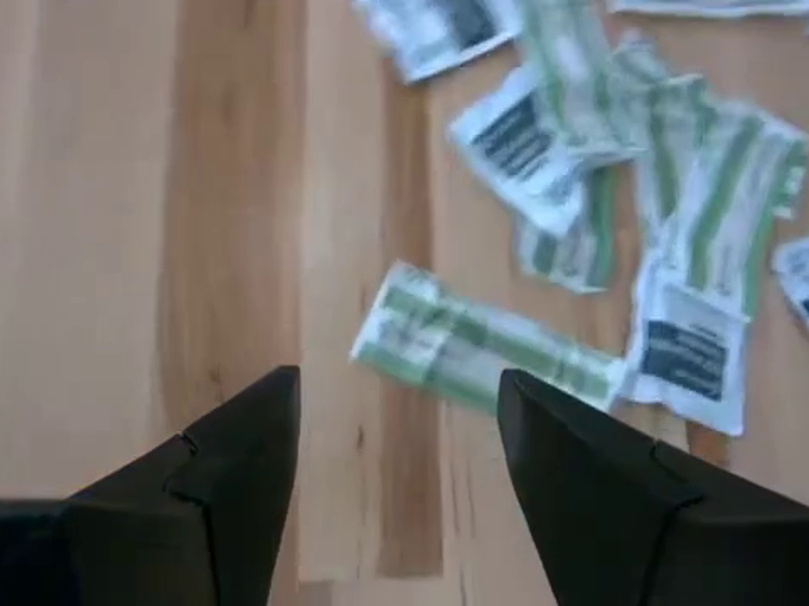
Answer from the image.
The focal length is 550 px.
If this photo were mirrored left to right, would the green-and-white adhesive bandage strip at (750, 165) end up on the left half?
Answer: yes
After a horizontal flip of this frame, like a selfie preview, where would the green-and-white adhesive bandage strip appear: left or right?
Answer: left
